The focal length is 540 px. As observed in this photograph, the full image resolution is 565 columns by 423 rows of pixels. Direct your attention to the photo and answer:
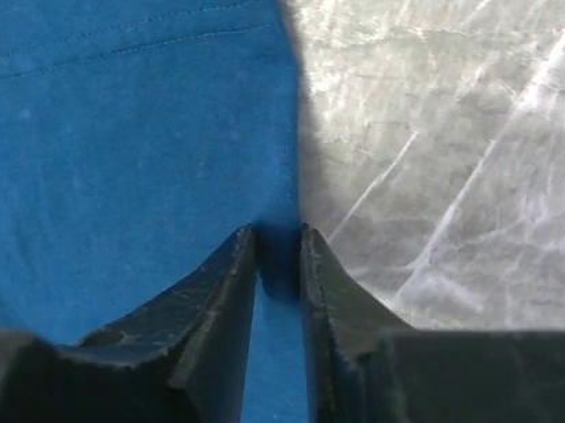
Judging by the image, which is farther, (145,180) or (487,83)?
(145,180)

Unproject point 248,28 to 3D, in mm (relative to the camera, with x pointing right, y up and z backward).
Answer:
(-9, 46, -133)

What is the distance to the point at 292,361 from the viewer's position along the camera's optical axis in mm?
171

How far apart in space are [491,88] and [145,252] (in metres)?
0.110

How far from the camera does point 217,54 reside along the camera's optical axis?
137 millimetres

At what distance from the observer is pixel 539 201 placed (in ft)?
0.440

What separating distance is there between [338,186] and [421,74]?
37 millimetres

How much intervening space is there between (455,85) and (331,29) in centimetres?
3.3

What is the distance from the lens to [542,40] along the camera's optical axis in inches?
4.68

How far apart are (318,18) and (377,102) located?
0.084 feet

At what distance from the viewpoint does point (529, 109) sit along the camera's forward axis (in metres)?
0.126

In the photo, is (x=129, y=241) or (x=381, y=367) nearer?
(x=381, y=367)

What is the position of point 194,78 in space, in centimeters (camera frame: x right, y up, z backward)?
(-2.3, 3.5, -14.2)

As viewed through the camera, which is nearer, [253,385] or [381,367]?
[381,367]

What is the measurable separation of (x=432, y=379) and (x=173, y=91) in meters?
0.126

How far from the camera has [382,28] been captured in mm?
127

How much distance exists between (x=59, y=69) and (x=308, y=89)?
7.2cm

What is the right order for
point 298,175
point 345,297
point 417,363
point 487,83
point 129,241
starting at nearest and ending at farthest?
1. point 417,363
2. point 345,297
3. point 487,83
4. point 298,175
5. point 129,241

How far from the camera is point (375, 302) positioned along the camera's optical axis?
0.311ft

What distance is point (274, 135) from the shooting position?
0.467 ft

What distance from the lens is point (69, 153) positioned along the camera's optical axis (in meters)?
0.162

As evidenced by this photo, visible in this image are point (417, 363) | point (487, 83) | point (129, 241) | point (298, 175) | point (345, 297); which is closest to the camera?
point (417, 363)

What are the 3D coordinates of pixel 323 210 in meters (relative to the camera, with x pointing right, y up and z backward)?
(0.011, 0.000, -0.151)
